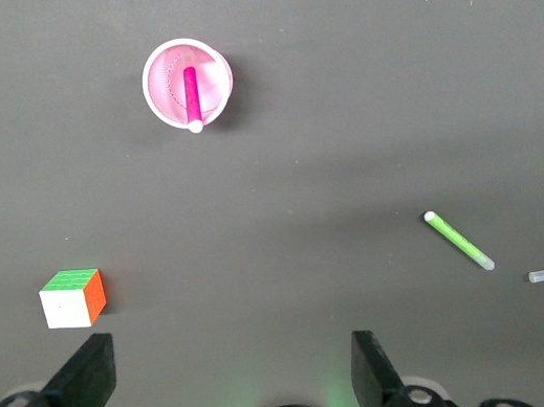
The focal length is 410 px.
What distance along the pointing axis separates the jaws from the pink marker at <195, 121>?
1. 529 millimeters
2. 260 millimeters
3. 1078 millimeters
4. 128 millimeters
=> 2
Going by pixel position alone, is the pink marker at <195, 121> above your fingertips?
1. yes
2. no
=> 1
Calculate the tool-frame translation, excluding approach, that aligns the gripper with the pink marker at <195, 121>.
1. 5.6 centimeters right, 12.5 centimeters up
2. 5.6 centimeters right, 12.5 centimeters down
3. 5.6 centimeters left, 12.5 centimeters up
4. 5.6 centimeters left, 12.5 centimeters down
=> 3
